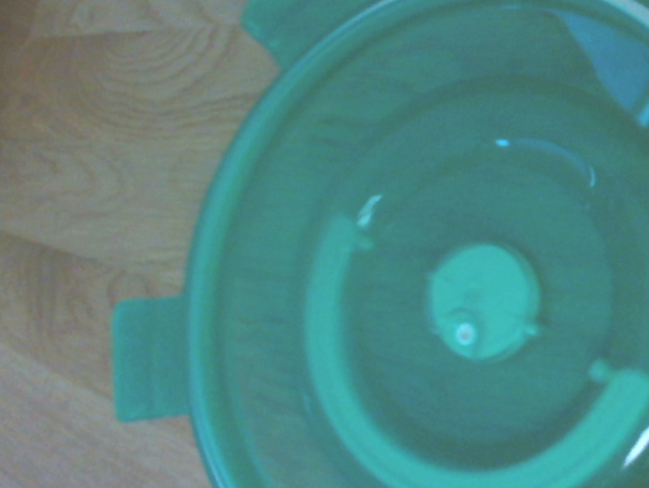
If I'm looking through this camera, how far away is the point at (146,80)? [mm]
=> about 384 mm
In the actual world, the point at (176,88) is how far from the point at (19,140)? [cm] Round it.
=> about 14 cm
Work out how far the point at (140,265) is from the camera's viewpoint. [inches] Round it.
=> about 14 in
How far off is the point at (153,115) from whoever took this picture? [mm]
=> about 375 mm
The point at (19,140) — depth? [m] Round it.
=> about 0.47 m
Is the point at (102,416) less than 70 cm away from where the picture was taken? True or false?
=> true
